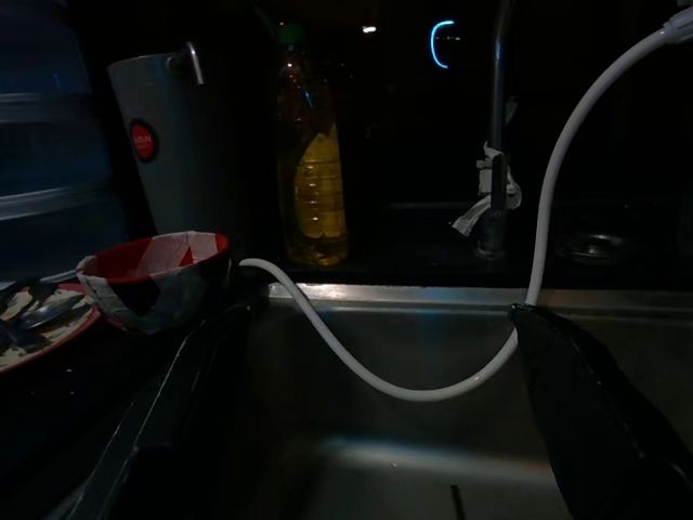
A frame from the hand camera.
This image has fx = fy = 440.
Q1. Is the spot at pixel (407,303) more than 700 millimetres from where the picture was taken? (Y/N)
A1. N

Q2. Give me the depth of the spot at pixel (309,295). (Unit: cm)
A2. 51.4 centimetres

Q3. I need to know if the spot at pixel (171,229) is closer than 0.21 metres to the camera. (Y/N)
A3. N

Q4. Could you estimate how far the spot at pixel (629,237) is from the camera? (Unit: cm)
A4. 47.7 centimetres

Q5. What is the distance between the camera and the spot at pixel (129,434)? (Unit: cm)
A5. 6.5 centimetres

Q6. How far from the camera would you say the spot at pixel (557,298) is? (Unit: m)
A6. 0.439 metres

